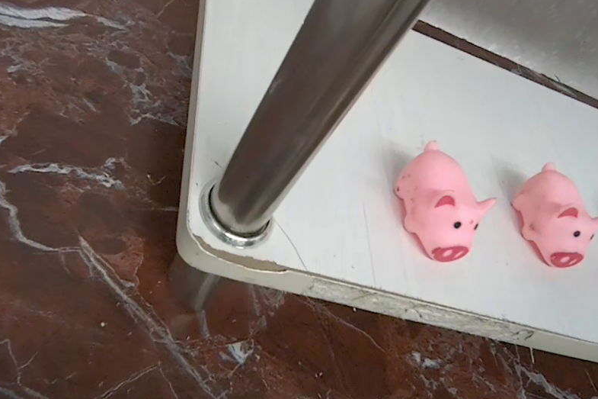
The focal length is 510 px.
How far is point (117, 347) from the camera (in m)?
0.23
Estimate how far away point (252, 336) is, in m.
0.26
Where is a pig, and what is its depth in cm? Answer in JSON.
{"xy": [442, 209], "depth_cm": 22.1}
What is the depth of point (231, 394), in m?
0.24
